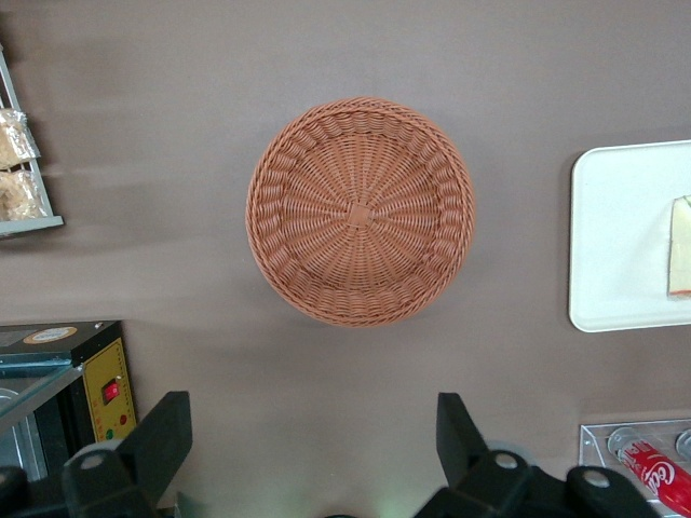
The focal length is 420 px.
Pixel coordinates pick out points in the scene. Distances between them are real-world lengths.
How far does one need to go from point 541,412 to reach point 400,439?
0.226m

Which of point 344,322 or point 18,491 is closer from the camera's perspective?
point 18,491

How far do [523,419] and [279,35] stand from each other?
66.5 cm

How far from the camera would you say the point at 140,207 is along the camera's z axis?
0.590m

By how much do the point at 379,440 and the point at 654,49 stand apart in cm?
67.4

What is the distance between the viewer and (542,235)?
59.7 cm

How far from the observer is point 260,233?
547 mm

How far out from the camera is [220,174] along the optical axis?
0.580m

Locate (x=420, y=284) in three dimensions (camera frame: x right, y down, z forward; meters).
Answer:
(0.099, 0.027, 0.574)

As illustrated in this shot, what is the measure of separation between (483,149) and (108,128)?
0.513 meters

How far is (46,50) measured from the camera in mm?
548

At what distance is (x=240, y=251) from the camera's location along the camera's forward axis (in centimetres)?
60.2

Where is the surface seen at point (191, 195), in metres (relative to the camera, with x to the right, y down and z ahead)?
(-0.220, -0.097, 0.586)

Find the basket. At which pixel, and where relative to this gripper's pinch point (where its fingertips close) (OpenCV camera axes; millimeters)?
(360, 213), offset (28, -123, 414)

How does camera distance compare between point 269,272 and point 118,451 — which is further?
point 269,272

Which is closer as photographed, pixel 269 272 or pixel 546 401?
pixel 269 272

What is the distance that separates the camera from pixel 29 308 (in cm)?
61.9

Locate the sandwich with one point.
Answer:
[680, 246]

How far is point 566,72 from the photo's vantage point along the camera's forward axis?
552 mm
